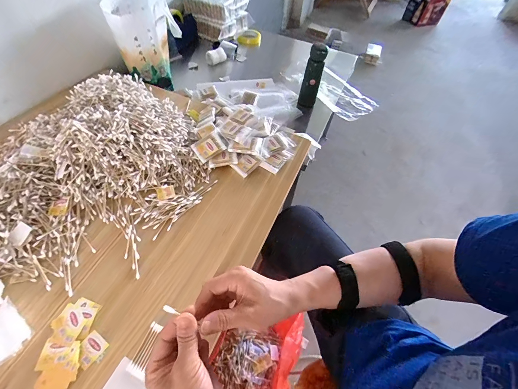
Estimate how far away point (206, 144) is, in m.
0.669
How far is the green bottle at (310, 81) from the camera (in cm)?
89.5
